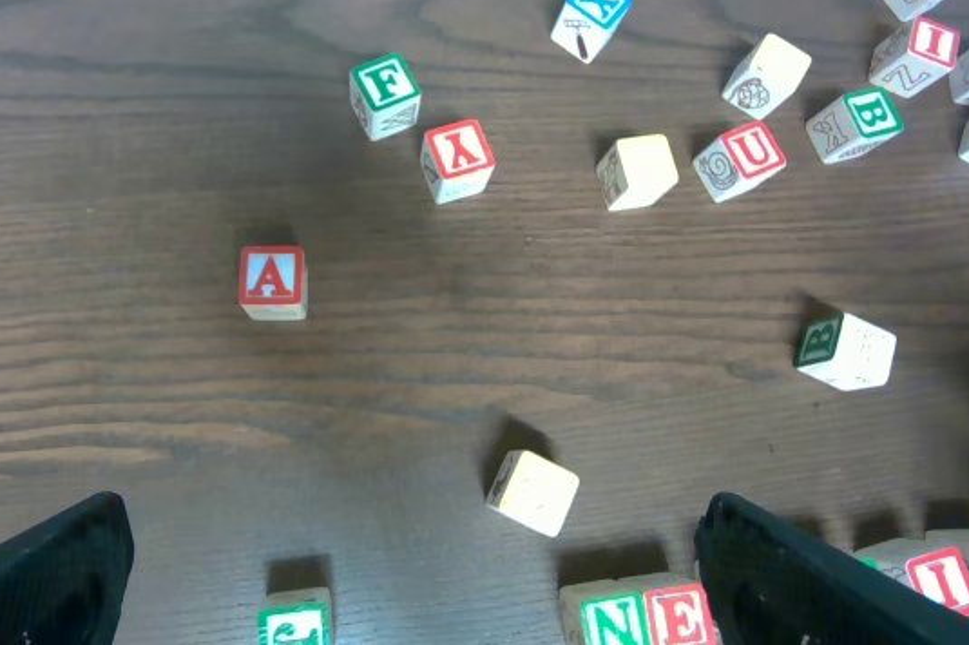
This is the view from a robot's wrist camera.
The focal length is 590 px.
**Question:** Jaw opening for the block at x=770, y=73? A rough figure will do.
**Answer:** About 4 centimeters

